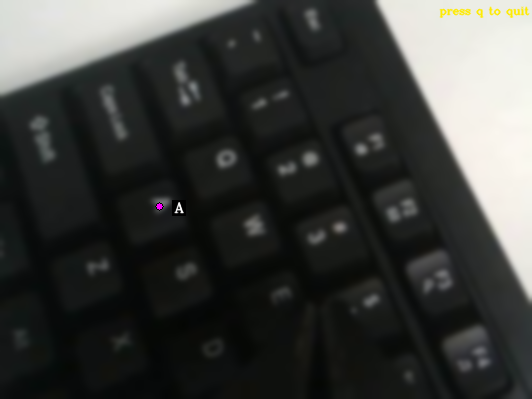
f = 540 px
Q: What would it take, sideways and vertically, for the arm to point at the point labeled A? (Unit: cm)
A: It needs 3.8 centimeters to the left and 2.9 centimeters up.
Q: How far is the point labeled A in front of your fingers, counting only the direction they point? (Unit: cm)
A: It's 2.5 centimeters.
